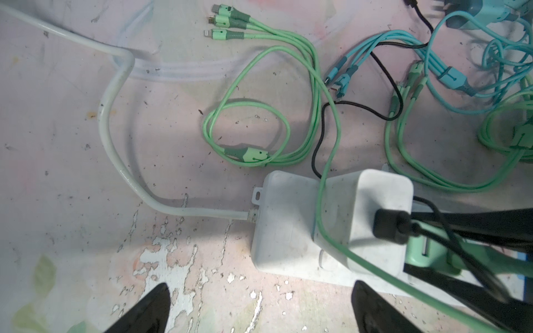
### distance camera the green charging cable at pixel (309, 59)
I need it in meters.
About 0.202 m.

